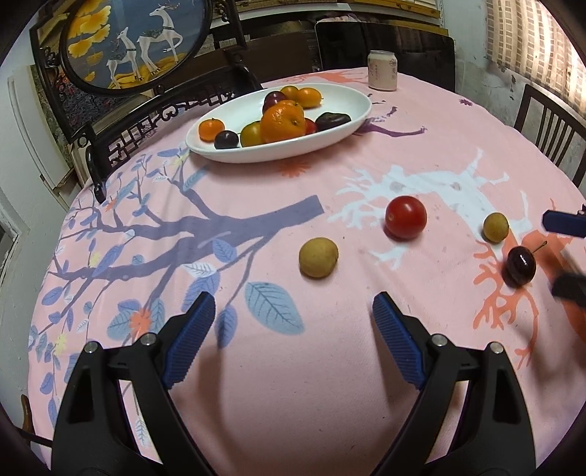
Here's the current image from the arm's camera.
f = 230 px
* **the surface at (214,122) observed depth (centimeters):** 27.3
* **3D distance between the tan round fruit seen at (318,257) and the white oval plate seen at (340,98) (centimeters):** 29.2
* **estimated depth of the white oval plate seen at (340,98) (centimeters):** 30.7
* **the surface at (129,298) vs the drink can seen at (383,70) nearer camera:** surface at (129,298)
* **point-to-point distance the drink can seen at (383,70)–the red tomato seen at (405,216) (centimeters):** 39.7
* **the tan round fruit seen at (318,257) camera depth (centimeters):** 13.3
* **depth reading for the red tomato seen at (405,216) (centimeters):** 13.6
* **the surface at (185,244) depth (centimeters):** 17.6
